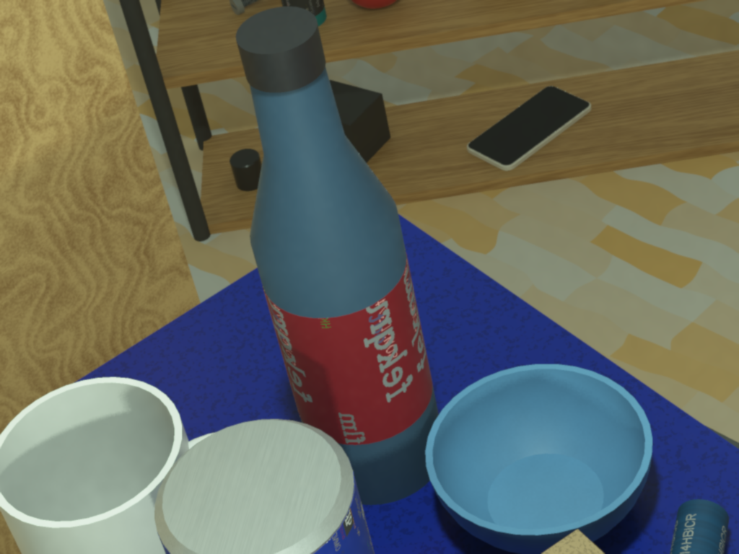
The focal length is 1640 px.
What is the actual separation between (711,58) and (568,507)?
4.940 ft

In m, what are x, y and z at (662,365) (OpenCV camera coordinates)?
(0.312, 0.094, 1.746)

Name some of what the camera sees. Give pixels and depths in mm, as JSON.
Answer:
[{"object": "bowl", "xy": [539, 456], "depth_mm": 720}, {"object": "mug", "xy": [89, 467], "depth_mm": 710}]

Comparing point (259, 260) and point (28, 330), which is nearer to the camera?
point (259, 260)

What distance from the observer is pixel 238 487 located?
1.944ft

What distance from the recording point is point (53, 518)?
70.6 centimetres

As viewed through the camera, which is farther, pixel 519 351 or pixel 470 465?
pixel 519 351

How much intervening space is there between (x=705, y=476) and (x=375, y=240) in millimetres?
187

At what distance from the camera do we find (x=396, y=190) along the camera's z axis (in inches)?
79.31

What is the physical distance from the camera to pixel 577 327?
5.934 ft

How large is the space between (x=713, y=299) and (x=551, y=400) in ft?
3.701

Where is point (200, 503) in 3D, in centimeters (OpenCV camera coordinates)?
(-6.1, 8.2, 59.0)

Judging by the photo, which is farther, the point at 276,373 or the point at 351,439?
the point at 276,373

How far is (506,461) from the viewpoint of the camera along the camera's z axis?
0.719m

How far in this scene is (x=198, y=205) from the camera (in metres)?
1.996

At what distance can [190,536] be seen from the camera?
0.579 meters

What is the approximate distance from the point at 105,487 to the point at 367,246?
0.592 ft

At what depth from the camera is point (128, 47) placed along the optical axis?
2389 mm
